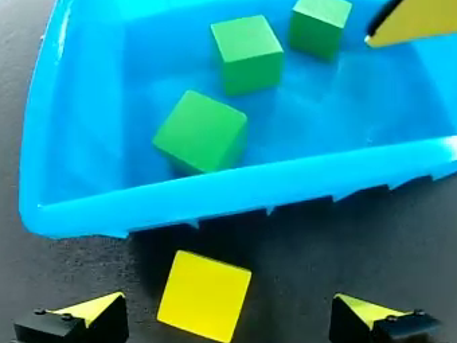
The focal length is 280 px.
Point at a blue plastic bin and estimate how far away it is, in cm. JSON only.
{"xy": [434, 108], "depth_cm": 14.2}
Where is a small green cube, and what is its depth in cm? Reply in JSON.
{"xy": [202, 136], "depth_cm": 11.1}
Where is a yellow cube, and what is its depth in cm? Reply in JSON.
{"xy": [204, 291], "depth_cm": 10.3}
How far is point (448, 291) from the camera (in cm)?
12.2
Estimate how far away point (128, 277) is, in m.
0.133
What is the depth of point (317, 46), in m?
0.140
